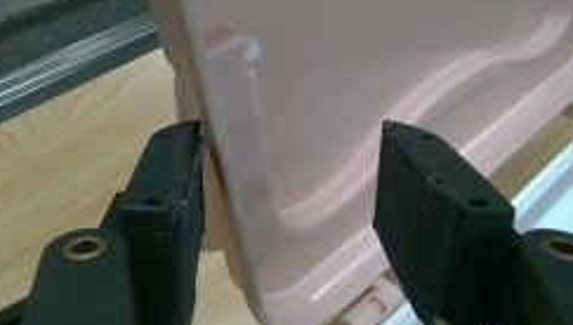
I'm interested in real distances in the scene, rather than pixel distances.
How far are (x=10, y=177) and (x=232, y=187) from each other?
0.859 ft

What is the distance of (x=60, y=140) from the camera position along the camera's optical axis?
0.335 meters

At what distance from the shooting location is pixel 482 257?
0.077 m

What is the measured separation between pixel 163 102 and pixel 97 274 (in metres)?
0.320

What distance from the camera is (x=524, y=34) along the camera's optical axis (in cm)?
22.4

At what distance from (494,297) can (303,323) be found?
0.261ft

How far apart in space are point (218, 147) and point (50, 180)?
25.2 centimetres

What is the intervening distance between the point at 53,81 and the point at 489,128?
1.158m

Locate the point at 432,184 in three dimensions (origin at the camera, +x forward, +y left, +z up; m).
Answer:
(0.081, -0.022, -0.003)

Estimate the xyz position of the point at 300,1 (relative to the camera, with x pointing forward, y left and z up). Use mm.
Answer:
(144, -4, 46)

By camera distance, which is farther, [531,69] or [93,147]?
[93,147]

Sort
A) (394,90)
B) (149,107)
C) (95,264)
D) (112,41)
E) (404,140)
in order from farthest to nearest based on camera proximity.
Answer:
1. (112,41)
2. (149,107)
3. (394,90)
4. (404,140)
5. (95,264)

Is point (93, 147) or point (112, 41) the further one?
point (112, 41)

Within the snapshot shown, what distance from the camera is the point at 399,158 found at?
0.301 ft

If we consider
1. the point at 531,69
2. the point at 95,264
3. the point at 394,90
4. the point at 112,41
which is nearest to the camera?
the point at 95,264

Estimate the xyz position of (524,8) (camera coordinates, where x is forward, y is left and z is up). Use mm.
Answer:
(225, -101, 66)

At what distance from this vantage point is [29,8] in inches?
51.19

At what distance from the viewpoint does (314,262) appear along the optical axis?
164mm

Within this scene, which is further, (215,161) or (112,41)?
(112,41)

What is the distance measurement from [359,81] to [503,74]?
7.0 centimetres

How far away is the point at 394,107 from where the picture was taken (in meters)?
0.186

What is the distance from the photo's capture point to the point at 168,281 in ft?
0.240

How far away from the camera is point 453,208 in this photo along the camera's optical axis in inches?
2.96
